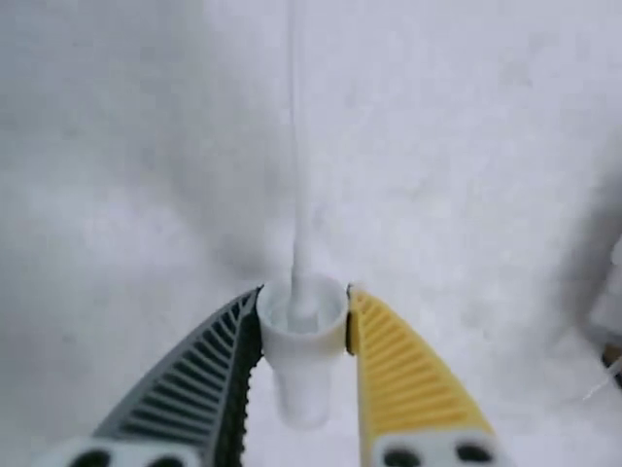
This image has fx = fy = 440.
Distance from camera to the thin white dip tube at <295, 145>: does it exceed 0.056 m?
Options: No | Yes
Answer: Yes
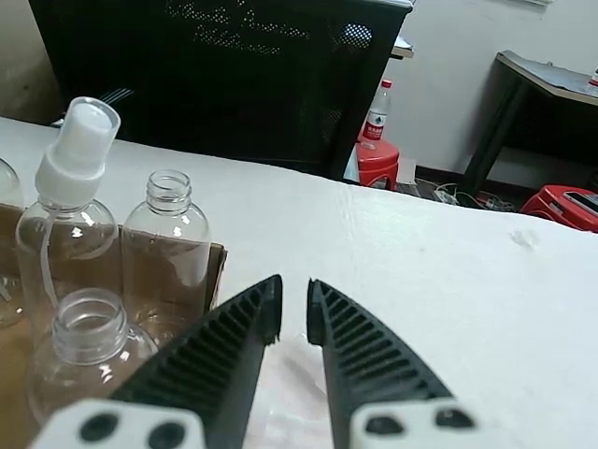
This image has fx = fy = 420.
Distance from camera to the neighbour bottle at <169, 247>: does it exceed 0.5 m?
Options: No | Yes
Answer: No
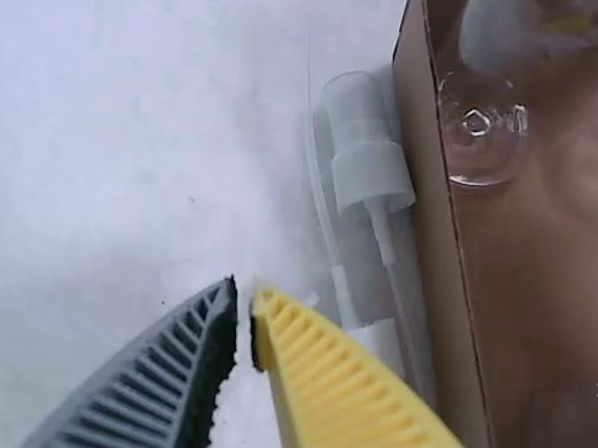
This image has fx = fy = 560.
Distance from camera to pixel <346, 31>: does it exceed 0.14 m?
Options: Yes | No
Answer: Yes
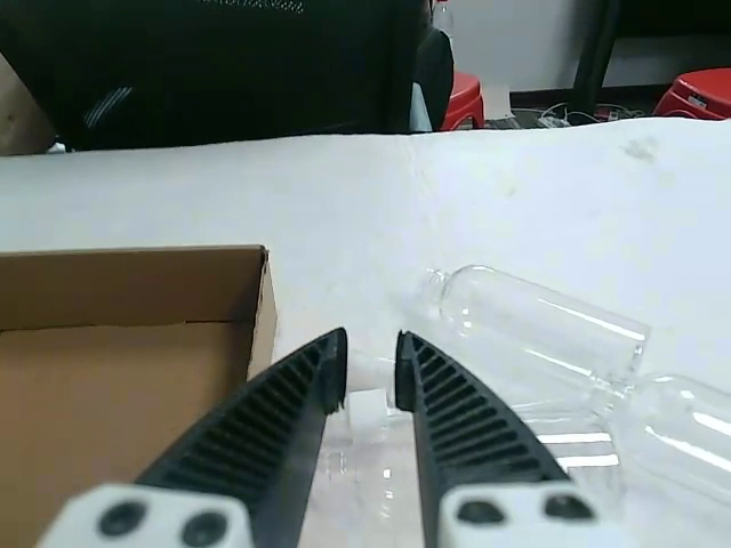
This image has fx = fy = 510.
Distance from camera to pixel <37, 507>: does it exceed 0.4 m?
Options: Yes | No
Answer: No
